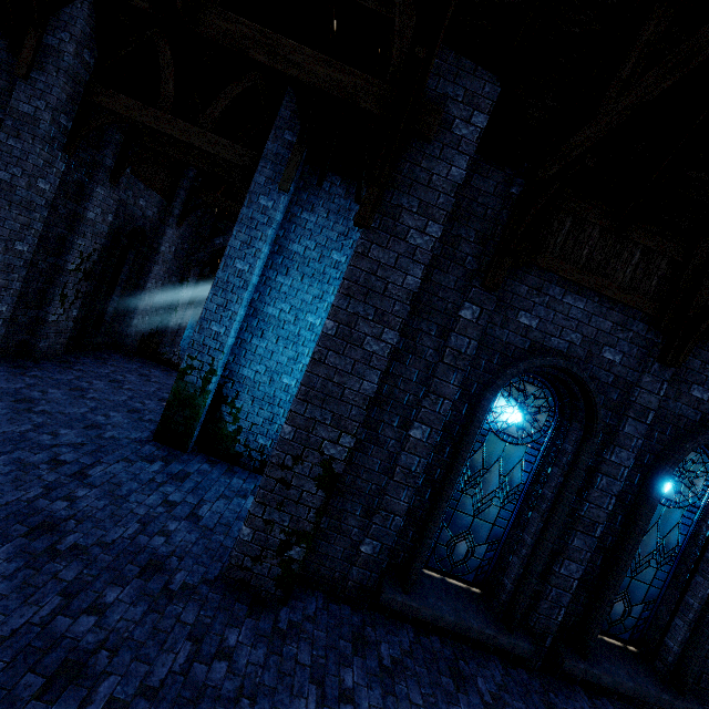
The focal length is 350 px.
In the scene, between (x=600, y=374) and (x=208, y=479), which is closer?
(x=600, y=374)

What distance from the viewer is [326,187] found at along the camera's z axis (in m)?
8.08

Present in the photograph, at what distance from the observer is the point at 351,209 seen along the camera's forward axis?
8.12m

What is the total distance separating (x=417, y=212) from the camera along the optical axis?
15.5 feet

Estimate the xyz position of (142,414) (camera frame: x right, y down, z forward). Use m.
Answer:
(-5.42, 1.54, 9.06)

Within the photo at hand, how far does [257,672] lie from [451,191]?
6.27 m

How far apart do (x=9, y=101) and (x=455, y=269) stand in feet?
33.7

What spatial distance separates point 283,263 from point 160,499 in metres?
5.32

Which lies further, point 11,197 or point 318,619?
point 11,197

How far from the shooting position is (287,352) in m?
8.27

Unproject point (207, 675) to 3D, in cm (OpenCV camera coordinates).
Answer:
(-155, 339, 374)

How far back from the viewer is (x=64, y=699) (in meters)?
3.10

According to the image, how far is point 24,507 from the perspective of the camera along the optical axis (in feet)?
16.0

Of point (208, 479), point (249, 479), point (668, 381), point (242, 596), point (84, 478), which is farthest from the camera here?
point (249, 479)

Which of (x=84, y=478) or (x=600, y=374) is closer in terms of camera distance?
(x=600, y=374)

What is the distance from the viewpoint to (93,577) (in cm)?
429

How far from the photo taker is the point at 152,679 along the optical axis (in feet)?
11.5

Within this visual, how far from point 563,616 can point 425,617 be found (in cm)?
238

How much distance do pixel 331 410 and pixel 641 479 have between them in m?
5.06

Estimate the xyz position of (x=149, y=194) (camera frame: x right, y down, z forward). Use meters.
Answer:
(-6.93, -5.40, 11.96)

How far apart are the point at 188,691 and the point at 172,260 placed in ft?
48.9

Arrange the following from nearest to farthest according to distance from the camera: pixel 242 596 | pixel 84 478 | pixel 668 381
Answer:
1. pixel 242 596
2. pixel 668 381
3. pixel 84 478

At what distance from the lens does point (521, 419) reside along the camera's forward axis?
19.3 ft
